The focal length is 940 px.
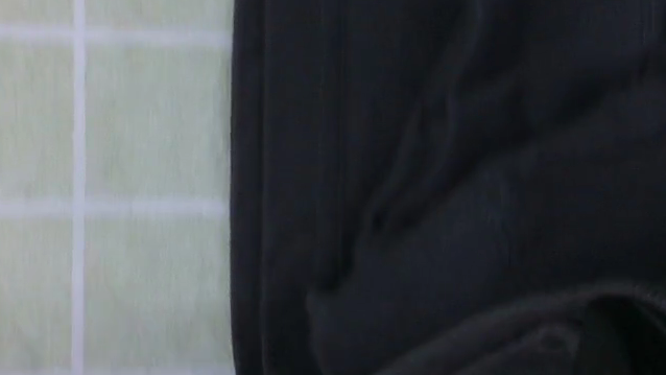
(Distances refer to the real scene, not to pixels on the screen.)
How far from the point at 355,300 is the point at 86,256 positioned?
0.069 m

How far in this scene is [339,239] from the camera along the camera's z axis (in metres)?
0.243

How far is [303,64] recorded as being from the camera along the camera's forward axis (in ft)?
0.775

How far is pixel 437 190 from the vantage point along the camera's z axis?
9.72 inches

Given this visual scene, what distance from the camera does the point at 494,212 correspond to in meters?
0.249

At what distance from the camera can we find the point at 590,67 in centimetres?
25.4

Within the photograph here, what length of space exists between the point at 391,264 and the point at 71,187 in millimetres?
83

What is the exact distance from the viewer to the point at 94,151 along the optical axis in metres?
0.228

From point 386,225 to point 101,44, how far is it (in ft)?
0.279

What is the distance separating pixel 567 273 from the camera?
25.6cm

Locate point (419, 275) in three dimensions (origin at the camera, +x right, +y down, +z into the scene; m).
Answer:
(0.022, 0.023, 0.246)

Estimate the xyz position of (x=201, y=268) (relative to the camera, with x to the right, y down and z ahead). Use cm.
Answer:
(-3.3, 2.1, 23.8)

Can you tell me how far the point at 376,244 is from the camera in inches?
9.60

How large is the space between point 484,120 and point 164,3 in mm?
88

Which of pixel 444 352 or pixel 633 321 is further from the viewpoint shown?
pixel 444 352

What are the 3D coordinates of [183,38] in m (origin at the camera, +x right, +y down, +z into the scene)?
(-0.037, -0.037, 0.230)

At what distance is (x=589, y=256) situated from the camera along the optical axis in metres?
0.258

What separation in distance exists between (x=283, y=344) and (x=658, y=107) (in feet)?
0.390

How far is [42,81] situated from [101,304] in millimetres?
56

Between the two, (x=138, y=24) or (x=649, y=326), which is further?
(x=138, y=24)
